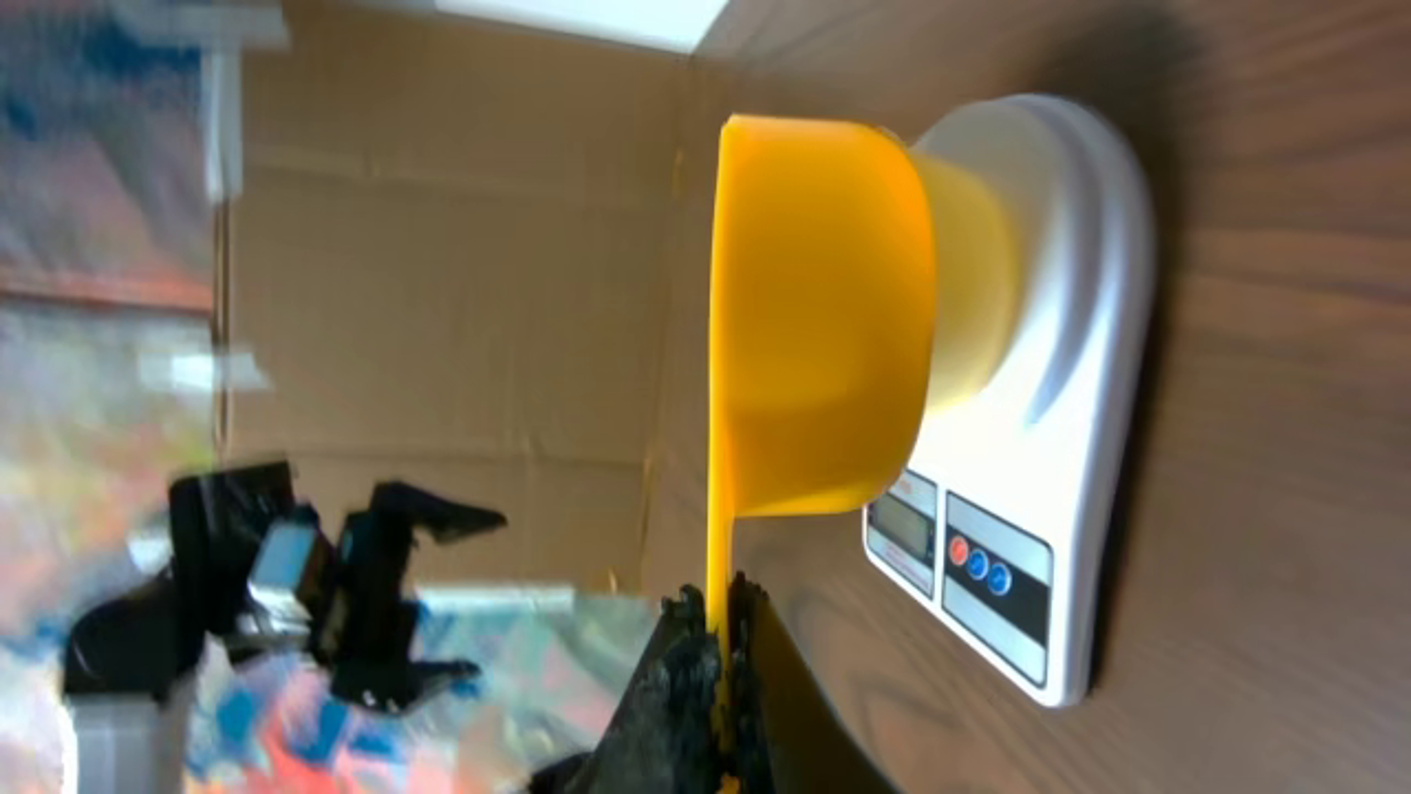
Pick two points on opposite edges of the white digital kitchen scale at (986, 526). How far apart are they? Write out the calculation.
Actual size: about 21.3 cm
Edges: (974, 649), (1049, 99)
Apparent size = sqrt((1049 - 974)^2 + (649 - 99)^2) = 555 px
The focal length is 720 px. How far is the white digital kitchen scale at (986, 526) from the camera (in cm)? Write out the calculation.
Depth = focal length * actual size / apparent size = 720 * 21.3 / 555 = 27.6 cm
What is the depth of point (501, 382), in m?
1.037
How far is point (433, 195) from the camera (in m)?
0.986
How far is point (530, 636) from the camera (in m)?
1.110
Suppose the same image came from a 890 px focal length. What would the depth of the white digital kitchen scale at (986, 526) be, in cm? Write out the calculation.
Depth = focal length * actual size / apparent size = 890 * 21.3 / 555 = 34.2 cm
